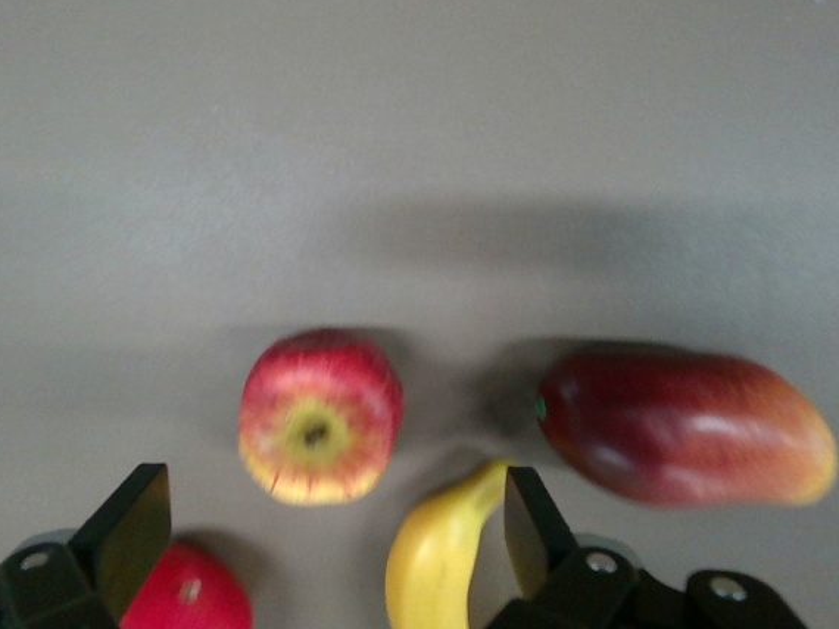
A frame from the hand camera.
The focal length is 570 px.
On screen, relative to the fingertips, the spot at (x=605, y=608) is lower.
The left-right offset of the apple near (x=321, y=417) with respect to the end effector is 0.4 in to the left.
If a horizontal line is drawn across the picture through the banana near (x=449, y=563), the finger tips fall above it.
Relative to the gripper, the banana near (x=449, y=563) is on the right.
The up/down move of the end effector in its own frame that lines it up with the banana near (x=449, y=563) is 2.8 in down.
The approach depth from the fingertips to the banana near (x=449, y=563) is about 3.3 in.
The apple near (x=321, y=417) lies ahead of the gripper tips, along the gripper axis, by 2.2 in.
